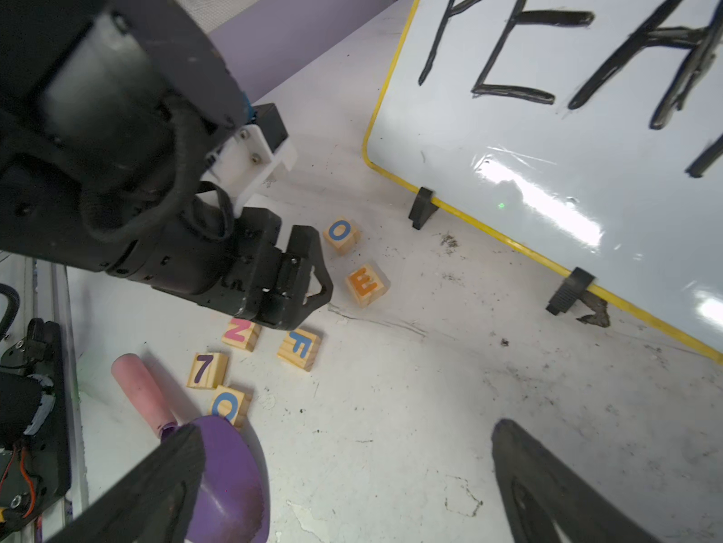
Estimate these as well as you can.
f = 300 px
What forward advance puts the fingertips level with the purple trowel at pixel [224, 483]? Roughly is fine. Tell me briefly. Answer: Estimated 8 cm.
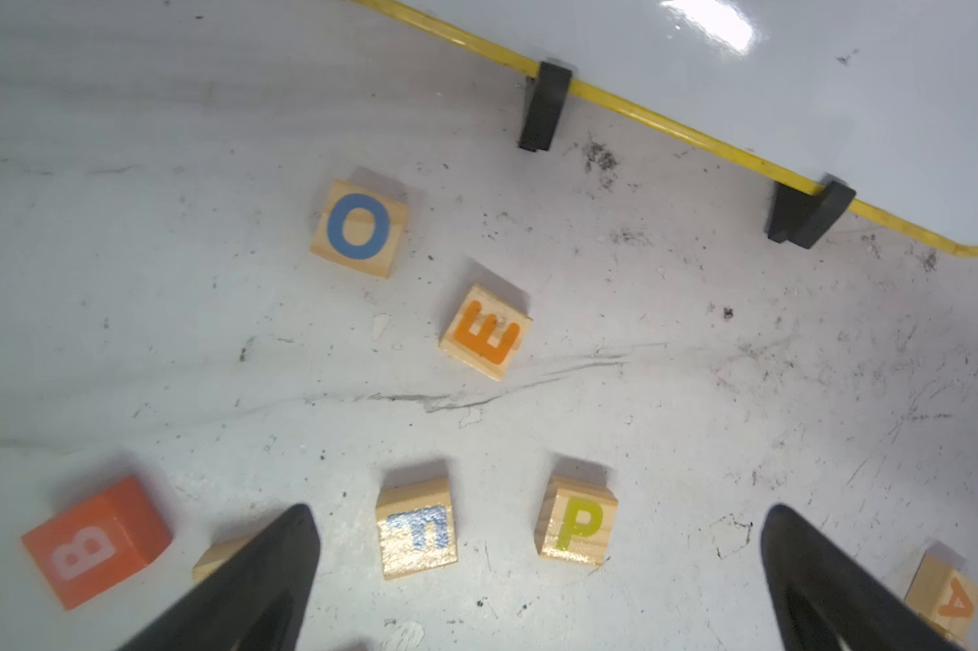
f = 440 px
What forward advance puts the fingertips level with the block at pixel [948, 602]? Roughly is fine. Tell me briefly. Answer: Estimated 8 cm.
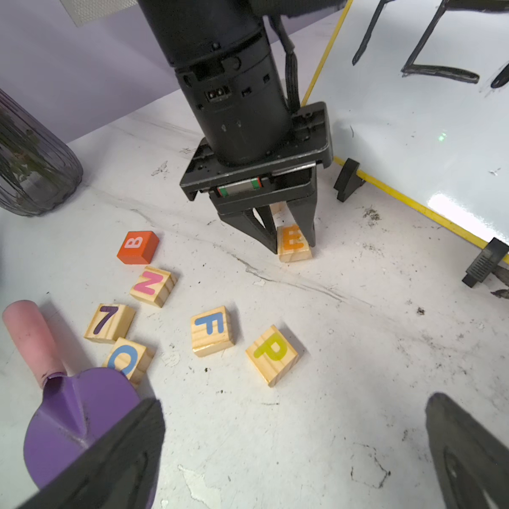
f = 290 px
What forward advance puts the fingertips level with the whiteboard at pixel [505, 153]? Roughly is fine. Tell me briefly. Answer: Estimated 16 cm.
